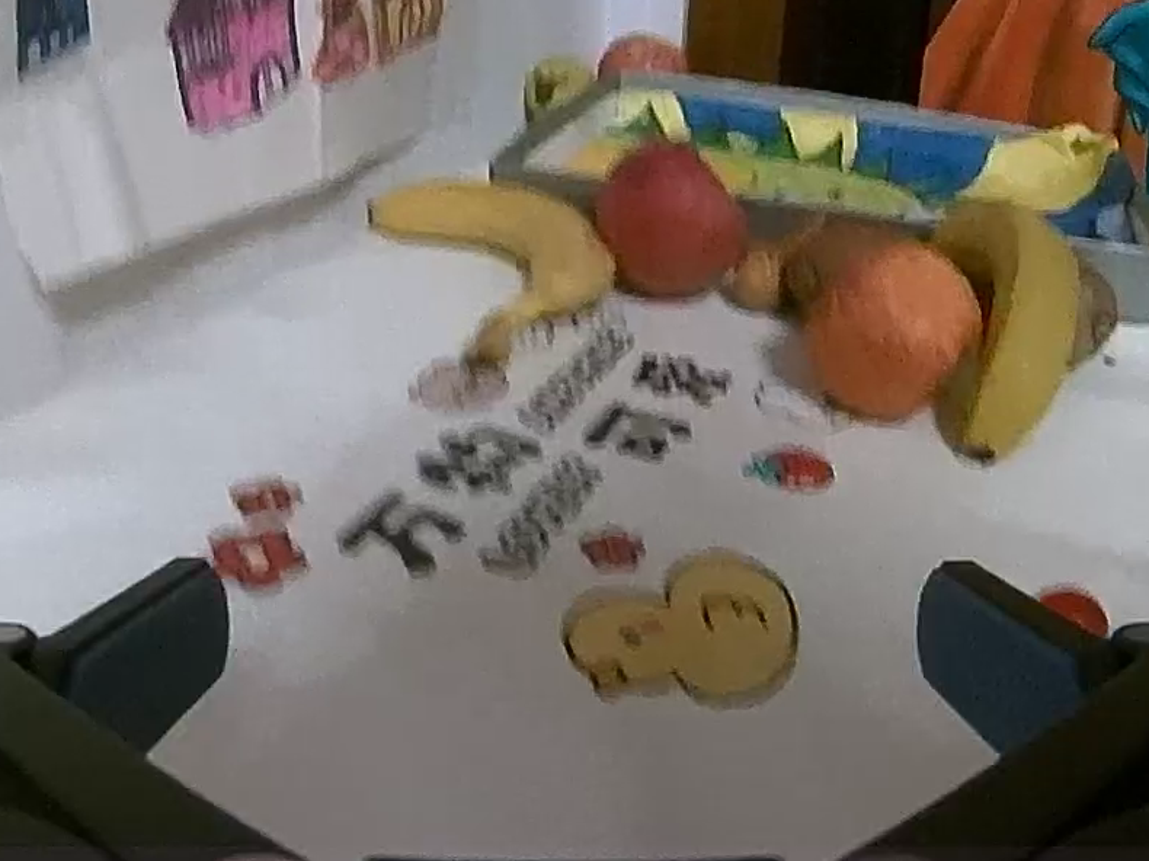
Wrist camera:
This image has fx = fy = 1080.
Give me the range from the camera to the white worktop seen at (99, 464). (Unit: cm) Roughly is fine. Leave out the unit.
33
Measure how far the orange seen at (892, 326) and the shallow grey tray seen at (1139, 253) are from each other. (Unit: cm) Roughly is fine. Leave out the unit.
18
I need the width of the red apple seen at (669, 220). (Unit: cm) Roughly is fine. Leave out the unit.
6
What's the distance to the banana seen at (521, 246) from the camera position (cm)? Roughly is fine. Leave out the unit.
51
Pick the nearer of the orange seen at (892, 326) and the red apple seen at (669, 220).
orange
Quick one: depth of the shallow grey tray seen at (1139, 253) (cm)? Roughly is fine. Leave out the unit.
46
